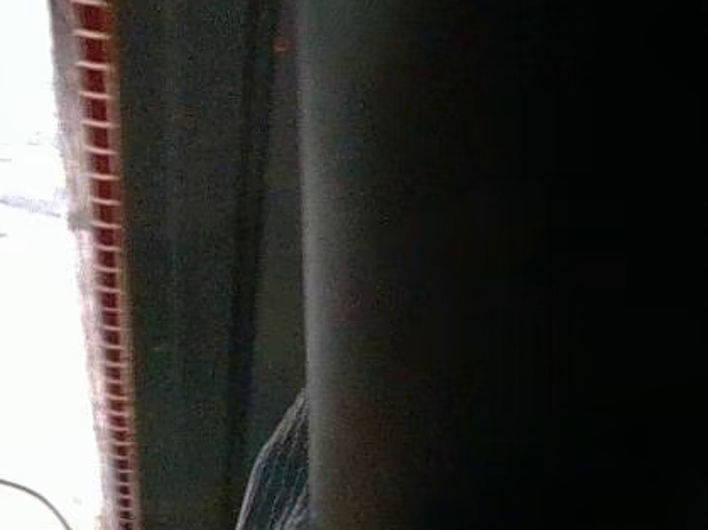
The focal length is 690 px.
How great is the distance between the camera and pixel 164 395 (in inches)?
22.37

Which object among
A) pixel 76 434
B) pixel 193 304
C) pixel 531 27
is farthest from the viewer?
pixel 76 434

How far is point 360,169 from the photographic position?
0.200 feet

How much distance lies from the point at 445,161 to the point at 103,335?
501 millimetres

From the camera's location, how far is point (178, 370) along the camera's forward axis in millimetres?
553

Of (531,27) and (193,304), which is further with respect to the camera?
(193,304)

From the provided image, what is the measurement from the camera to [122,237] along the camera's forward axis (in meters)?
0.467

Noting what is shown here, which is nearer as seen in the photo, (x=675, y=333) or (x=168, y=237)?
(x=675, y=333)

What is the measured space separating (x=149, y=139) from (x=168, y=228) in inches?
2.68

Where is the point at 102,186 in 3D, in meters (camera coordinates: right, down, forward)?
(-0.158, -0.050, 0.440)

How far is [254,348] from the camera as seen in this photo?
1.770ft

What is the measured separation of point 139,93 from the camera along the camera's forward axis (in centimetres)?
40.9

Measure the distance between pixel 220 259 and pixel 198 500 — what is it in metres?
0.290

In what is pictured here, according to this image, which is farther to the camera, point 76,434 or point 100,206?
point 76,434

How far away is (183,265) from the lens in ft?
1.612

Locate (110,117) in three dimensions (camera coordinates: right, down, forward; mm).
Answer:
(-145, -88, 415)

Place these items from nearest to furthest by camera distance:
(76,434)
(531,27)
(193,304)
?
(531,27) < (193,304) < (76,434)

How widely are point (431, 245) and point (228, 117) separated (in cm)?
38.1

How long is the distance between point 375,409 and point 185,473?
61.2cm

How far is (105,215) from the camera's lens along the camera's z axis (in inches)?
17.81

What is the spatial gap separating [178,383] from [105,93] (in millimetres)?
251

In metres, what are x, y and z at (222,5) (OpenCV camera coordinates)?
(-0.072, -0.143, 0.381)

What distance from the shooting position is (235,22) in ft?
1.266
